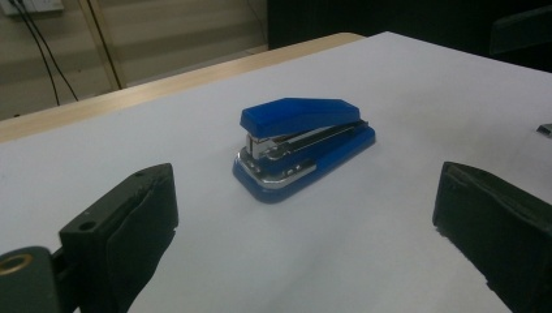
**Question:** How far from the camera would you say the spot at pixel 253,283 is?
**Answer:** 16.3 centimeters.

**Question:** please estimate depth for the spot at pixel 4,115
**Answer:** 106.9 centimeters.

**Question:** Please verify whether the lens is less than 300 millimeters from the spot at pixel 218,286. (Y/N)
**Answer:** Y.

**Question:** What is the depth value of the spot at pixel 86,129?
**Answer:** 28.2 centimeters.

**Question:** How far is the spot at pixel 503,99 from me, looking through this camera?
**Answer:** 33.8 centimeters.

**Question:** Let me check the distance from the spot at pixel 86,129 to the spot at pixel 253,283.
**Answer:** 23.6 centimeters.

